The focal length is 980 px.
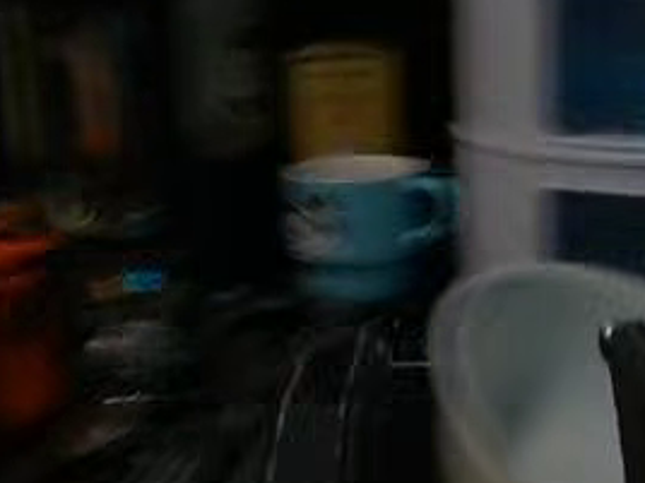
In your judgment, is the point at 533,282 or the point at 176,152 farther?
the point at 176,152

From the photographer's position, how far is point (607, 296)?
322 millimetres

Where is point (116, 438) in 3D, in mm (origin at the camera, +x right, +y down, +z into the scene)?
(-91, 88, 456)

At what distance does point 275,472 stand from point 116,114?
1.882 ft

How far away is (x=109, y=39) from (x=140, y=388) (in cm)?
23.7

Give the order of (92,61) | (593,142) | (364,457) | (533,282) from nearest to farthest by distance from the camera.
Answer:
(364,457) → (533,282) → (593,142) → (92,61)

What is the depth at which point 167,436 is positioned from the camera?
1.470 ft

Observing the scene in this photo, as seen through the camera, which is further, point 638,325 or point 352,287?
point 352,287

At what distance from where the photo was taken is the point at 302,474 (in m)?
0.08

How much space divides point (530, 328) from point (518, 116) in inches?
8.42

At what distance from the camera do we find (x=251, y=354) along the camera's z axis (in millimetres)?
535

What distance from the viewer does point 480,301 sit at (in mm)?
289

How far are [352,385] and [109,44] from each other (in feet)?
1.84

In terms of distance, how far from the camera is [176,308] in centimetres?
58.8

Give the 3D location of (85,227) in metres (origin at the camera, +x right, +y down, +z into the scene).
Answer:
(-0.151, -0.010, 0.652)

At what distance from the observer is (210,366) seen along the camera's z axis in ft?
1.72

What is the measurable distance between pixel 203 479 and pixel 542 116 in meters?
0.24

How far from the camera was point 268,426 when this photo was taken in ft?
0.30

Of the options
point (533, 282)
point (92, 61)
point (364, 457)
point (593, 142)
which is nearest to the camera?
point (364, 457)

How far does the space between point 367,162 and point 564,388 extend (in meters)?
0.39

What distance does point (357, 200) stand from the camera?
2.041ft

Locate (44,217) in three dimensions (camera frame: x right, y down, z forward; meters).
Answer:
(-0.184, -0.017, 0.678)

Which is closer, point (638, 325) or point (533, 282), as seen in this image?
point (638, 325)
